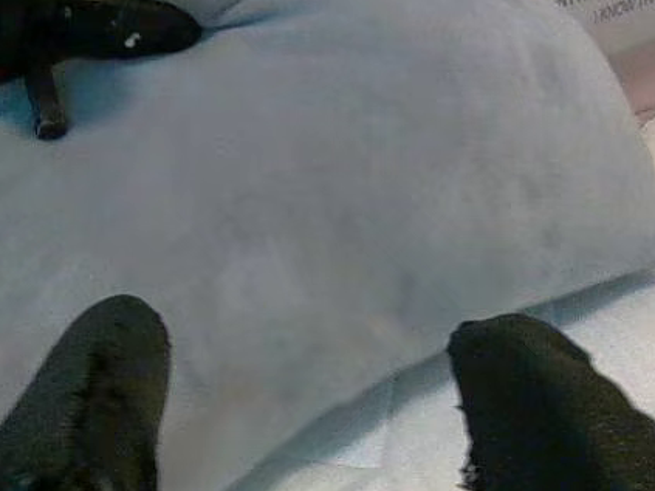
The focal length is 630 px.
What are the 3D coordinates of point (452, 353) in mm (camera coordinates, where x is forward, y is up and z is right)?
(105, -18, 20)

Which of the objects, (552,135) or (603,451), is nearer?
(603,451)

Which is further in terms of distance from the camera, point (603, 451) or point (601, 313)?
point (601, 313)

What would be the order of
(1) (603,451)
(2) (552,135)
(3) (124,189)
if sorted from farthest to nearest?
(2) (552,135) > (3) (124,189) > (1) (603,451)

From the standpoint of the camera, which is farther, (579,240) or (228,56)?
(579,240)

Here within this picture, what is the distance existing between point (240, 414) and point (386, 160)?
128mm

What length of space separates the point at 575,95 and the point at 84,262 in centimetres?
27.2

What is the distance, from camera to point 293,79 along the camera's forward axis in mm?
284

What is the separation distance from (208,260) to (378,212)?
8.1cm

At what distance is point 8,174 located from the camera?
0.831ft

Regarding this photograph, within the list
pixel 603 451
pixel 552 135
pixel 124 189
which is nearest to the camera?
pixel 603 451

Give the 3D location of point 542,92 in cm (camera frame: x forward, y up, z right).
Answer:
(34.5, 7.9, 11.0)

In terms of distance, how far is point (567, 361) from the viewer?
83 mm

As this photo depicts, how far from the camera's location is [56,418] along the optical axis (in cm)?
6.3

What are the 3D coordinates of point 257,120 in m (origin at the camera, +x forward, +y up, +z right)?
(0.270, 0.053, -0.030)

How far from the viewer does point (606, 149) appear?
14.75 inches

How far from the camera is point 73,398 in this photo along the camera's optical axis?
0.066 m

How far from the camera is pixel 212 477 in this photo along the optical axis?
0.834 ft

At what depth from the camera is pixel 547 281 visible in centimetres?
36.2

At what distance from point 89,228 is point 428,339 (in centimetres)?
17.0

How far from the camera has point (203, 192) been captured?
252 mm

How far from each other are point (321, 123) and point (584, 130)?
0.539 ft

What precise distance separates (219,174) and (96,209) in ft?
0.167
